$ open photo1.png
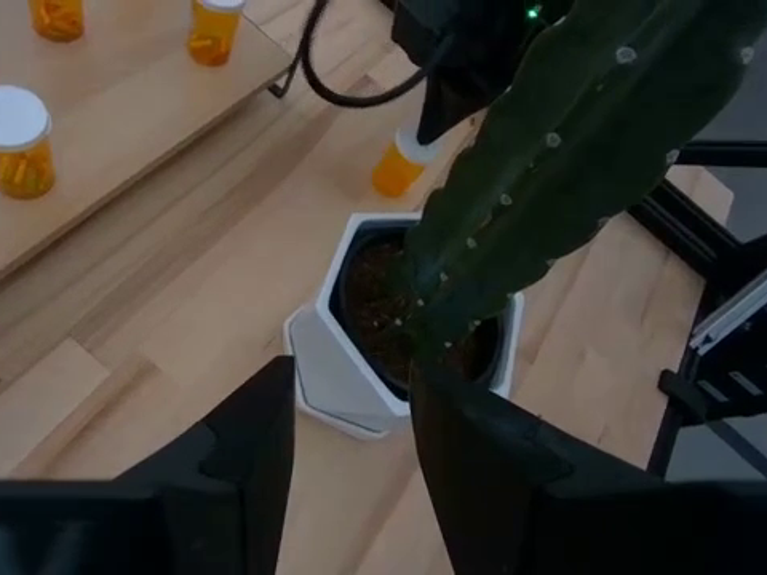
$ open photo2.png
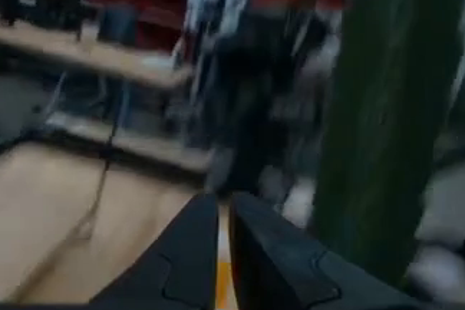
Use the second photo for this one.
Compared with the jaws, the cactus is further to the right in the image.
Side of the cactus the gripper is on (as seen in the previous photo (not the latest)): left
